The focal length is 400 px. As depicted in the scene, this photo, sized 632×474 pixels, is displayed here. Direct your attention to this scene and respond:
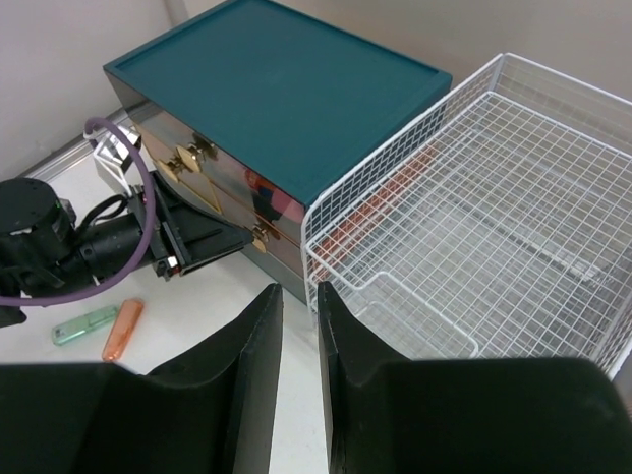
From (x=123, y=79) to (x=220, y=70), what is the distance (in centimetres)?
10.8

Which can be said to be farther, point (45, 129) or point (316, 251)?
point (45, 129)

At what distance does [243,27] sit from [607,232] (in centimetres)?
50.3

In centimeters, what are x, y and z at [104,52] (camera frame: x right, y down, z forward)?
(-40.8, -35.6, 76.8)

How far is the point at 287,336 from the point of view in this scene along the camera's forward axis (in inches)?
20.08

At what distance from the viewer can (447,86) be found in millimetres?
420

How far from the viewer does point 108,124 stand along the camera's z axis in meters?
0.38

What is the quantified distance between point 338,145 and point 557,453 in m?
0.36

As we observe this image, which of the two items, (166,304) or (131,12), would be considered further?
(131,12)

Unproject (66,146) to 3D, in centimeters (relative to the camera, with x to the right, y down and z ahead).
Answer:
(-49.5, -17.9, 79.0)

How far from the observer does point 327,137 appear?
379 millimetres

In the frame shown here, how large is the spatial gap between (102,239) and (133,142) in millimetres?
101

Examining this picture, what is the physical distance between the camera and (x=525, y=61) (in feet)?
1.33

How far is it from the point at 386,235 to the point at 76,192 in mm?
517

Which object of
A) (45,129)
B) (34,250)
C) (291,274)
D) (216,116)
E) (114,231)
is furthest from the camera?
(45,129)

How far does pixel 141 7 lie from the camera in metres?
0.78

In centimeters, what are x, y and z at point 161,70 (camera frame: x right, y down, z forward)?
(-17.6, -18.9, 45.4)

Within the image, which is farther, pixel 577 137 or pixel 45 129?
pixel 45 129

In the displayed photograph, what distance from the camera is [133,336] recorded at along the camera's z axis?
1.703ft

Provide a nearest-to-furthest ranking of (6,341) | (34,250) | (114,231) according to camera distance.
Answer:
(34,250)
(114,231)
(6,341)

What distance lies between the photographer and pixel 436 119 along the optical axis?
0.39 meters

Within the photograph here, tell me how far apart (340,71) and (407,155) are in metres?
0.13

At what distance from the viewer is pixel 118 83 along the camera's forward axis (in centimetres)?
46.1
